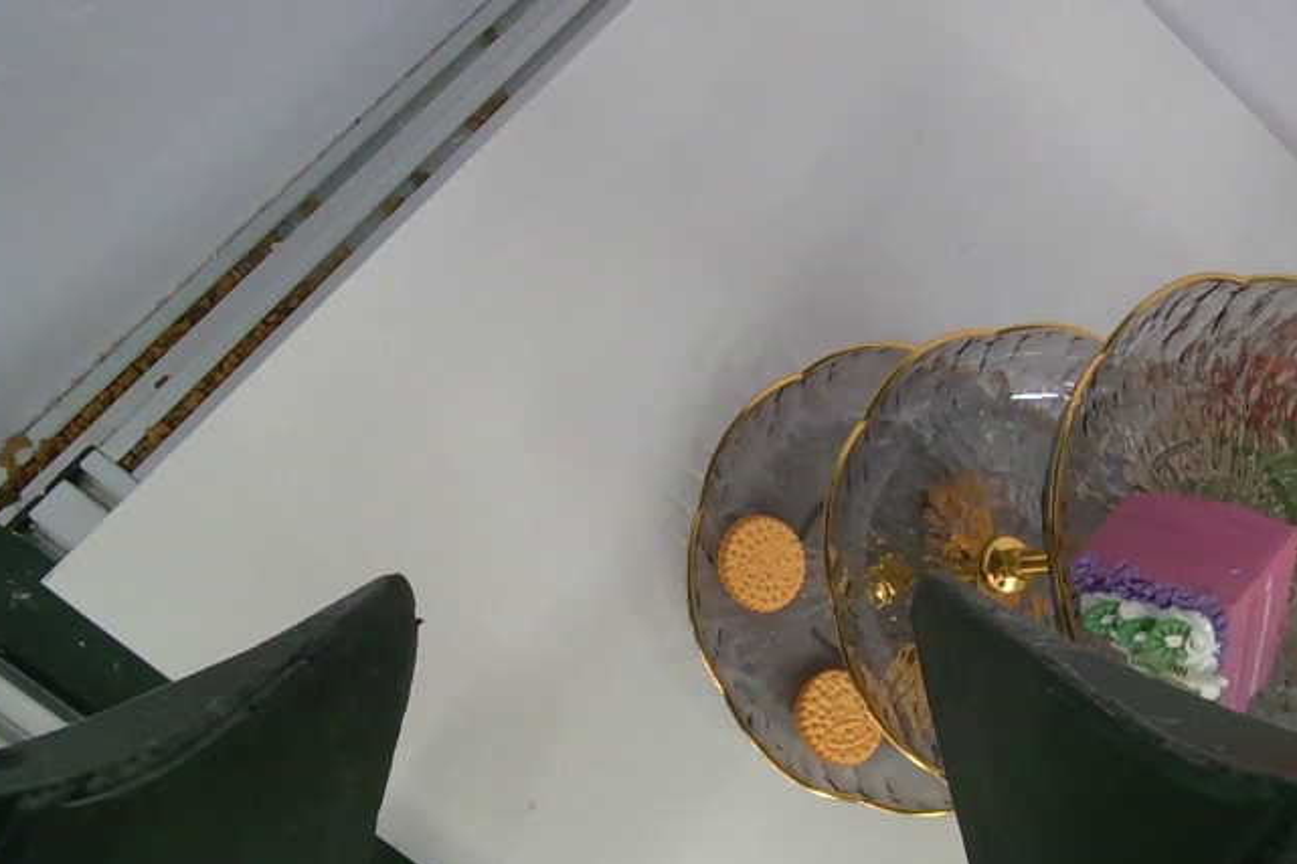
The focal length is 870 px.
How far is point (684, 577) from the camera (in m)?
0.449
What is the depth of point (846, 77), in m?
0.519
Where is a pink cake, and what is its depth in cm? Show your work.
Position in the image: (1184, 567)
Edge pixels: (1084, 549), (1281, 624)
Span in the image = √((1281 - 1084)² + (624 - 549)²) = 211 px
True span ≈ 5.2 cm
Distance from the camera = focal length × true span / span in the image = 870 × 5.2 / 211 = 21.4 cm
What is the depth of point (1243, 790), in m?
0.064
